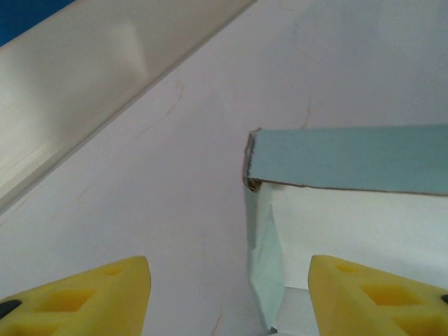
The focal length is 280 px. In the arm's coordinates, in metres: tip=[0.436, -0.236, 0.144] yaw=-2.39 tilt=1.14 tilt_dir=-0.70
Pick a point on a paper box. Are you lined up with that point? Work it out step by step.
Paper box: pixel (350, 157)
Where the gripper would land if it went straight down: (275, 329)
Gap right in the picture ≈ 0.047 m
Gap up in the picture ≈ 0.031 m
Picture right, in the arm's axes = (cos(yaw), sin(yaw)) = (cos(-2.39), sin(-2.39)) = (-0.731, -0.683)
Picture up, in the arm's axes = (-sin(yaw), cos(yaw)) = (0.683, -0.731)
Move = gap right × picture right + gap up × picture up = 0.047 × (-0.731, -0.683) + 0.031 × (0.683, -0.731) = (-0.013, -0.055) m
New position = tip + move = (0.436, -0.236) + (-0.013, -0.055) = (0.423, -0.291) m
Length of the move = √((-0.013)² + (-0.055)²) = 0.057 m
Lined up (within 0.02 m)? 0.057 ≥ 0.02, so no
